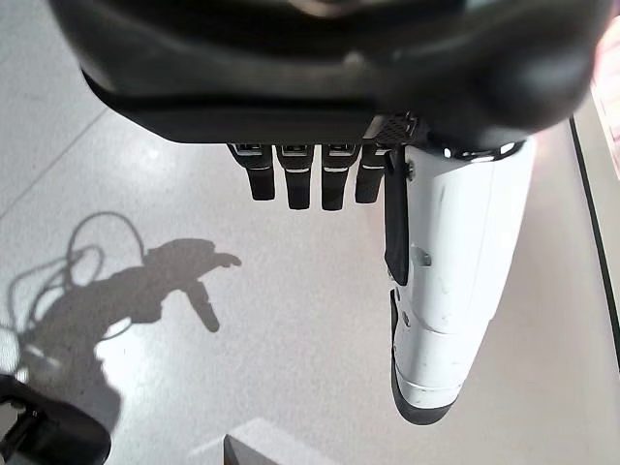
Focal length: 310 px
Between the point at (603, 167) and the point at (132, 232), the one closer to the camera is the point at (132, 232).
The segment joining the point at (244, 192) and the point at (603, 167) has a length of 168cm.
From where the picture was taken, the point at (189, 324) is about 52cm away.
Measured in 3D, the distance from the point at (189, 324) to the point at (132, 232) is 18cm.
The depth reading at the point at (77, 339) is 44cm.
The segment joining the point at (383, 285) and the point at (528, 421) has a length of 56cm.
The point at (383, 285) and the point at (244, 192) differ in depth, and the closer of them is the point at (244, 192).
